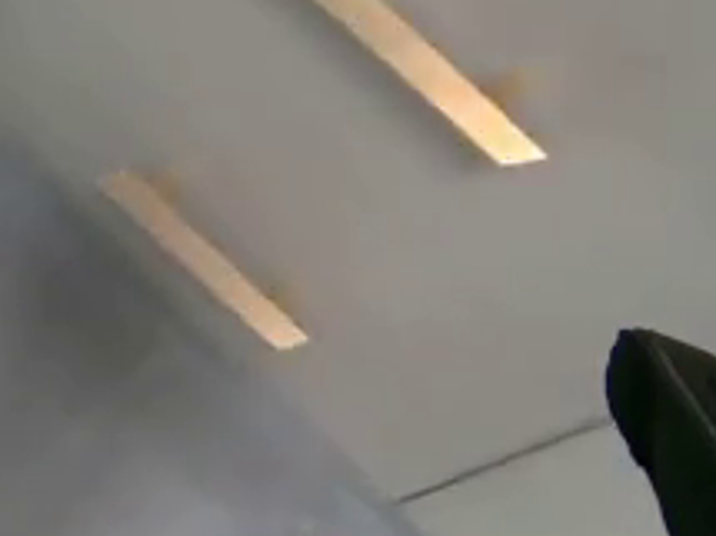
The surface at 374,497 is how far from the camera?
Approx. 67.9 cm
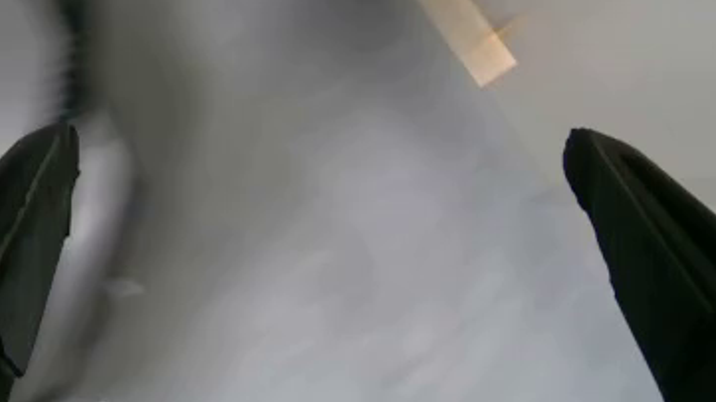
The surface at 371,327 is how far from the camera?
Approx. 72.2 cm
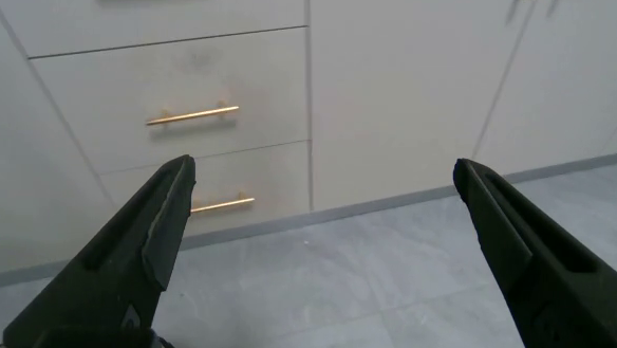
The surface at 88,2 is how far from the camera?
Approx. 45.0 cm
